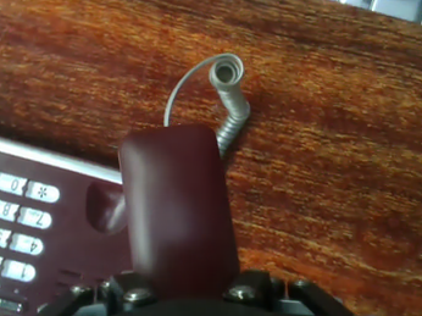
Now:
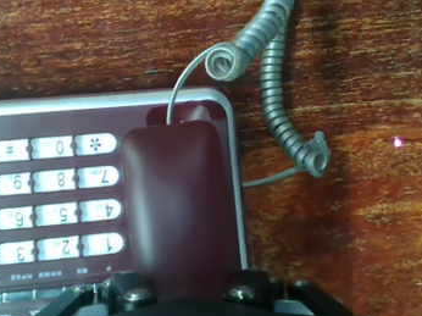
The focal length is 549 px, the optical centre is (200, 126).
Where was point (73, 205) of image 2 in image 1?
[8, 233]
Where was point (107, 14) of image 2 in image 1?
[94, 91]
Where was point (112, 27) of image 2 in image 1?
[94, 102]
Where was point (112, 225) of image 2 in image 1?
[32, 258]
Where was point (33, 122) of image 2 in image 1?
[2, 160]
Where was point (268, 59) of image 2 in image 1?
hidden
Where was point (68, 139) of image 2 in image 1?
[23, 181]
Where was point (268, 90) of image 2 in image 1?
hidden
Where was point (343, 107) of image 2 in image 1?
[252, 228]
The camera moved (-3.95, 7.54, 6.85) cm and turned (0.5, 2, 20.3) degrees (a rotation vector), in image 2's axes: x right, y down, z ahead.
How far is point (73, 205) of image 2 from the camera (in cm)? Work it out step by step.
Same point in image 1: (8, 233)
Lens distortion: small
Corrected for the turn = (8, 233) rotated by (-0.5, -2, -20.3) degrees = (37, 303)
Parallax in y = 303 - 205 = 98 px
Pixels from centre = 303 - 126 = 177 px
Depth = (focal length * move down - pixels from centre * move ahead) / parallax = (549 * 7.54 - 177 * 6.85) / 98 = (4139.46 - 1212.45) / 98 = 2927.01 / 98 = 29.9 cm
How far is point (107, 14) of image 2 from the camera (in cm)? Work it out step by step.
Same point in image 1: (94, 91)
Lens distortion: small
Corrected for the turn = (94, 91) rotated by (-0.5, -2, -20.3) degrees = (70, 138)
Parallax in y = 138 - 14 = 124 px
Pixels from centre = 138 - 126 = 12 px
Depth = (focal length * move down - pixels from centre * move ahead) / parallax = (549 * 7.54 - 12 * 6.85) / 124 = (4139.46 - 82.2) / 124 = 4057.26 / 124 = 32.7 cm
